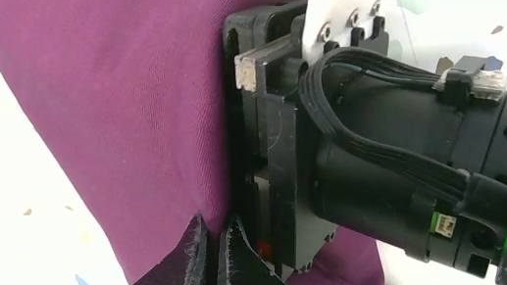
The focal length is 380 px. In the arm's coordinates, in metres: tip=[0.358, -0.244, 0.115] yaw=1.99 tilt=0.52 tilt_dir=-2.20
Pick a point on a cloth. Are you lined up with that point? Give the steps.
Cloth: pixel (103, 39)
Going straight down, the gripper lands at: (270, 135)
Offset right in the image ≈ -0.061 m
Offset up in the image ≈ 0.063 m
Image right, in the arm's axes = (cos(yaw), sin(yaw)) = (cos(1.99), sin(1.99)) = (-0.407, 0.913)
Image up, in the arm's axes = (-sin(yaw), cos(yaw)) = (-0.913, -0.407)
Move = offset right × image right + offset up × image up = -0.061 × (-0.407, 0.913) + 0.063 × (-0.913, -0.407) = (-0.033, -0.081) m
New position = tip + move = (0.358, -0.244) + (-0.033, -0.081) = (0.325, -0.325) m
Length of the move = √((-0.033)² + (-0.081)²) = 0.087 m
Lined up (within 0.02 m)? 0.087 ≥ 0.02, so no
